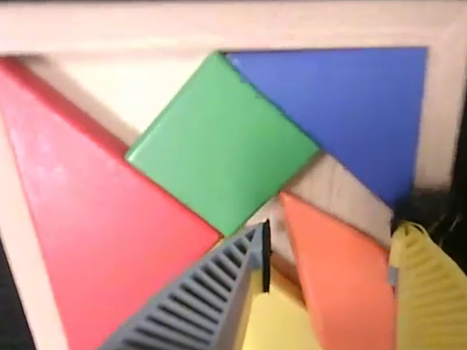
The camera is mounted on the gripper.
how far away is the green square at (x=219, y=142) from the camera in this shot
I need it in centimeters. Approximately 11.1 centimeters
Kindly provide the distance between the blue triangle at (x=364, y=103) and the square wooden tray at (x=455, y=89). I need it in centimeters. Approximately 2.3 centimeters
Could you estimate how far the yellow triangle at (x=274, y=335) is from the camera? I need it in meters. Approximately 0.139 meters
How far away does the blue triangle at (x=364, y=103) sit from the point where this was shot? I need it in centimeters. Approximately 11.1 centimeters
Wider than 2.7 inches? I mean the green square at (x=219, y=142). No
